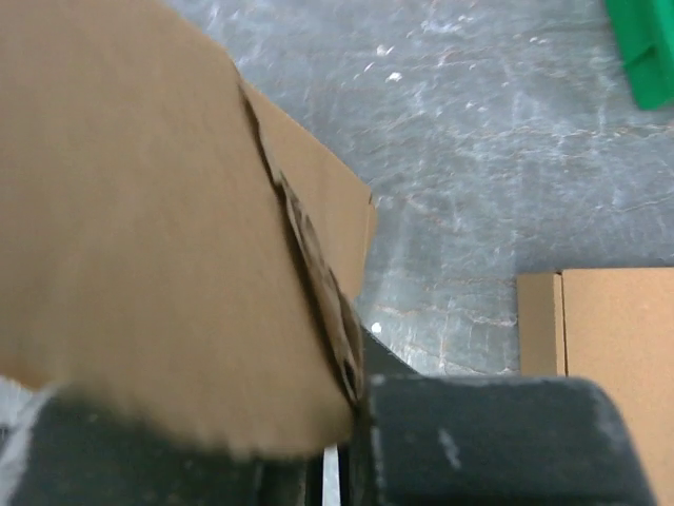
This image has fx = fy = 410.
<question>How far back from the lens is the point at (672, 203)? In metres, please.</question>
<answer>0.321</answer>
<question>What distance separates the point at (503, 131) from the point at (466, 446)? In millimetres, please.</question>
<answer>343</answer>
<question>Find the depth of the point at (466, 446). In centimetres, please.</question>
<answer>3.1</answer>
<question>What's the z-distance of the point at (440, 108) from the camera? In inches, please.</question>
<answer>13.1</answer>
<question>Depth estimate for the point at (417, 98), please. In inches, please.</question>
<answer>13.1</answer>
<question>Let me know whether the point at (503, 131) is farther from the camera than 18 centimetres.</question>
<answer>Yes</answer>
